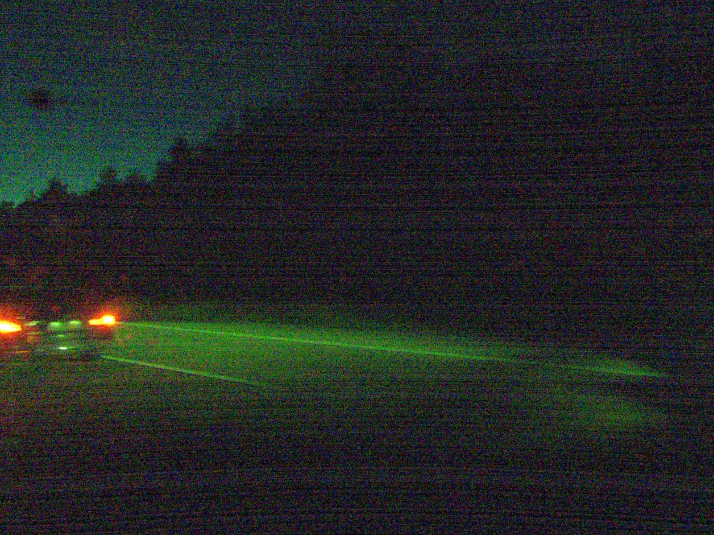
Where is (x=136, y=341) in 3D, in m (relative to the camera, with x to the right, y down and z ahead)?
(-3.38, 1.09, 6.83)

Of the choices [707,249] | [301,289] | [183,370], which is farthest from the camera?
[301,289]

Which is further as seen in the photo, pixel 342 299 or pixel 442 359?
pixel 342 299

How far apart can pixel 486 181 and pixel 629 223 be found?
8.08 m

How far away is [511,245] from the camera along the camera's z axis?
56.0ft

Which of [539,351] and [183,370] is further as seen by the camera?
[539,351]

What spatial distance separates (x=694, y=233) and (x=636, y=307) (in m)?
5.87

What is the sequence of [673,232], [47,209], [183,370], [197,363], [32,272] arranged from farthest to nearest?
1. [47,209]
2. [32,272]
3. [673,232]
4. [197,363]
5. [183,370]

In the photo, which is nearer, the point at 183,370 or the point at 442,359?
the point at 183,370

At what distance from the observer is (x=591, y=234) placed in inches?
619

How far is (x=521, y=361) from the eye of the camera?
8051 mm

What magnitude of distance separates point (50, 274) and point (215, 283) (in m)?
21.8

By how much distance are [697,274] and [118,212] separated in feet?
179

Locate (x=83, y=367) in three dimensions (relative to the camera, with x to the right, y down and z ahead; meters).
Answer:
(-3.75, 1.31, 6.12)

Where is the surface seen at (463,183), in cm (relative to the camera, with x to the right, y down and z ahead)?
(564, -422, 2292)

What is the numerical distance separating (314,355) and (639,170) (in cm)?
1767

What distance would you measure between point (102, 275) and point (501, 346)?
30653mm

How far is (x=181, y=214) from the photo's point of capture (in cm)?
4581

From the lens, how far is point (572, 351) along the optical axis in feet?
30.0

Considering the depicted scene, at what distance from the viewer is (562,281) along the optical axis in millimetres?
14343

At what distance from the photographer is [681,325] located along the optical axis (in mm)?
9814

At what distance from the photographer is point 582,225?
16245mm

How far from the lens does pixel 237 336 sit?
11851 mm
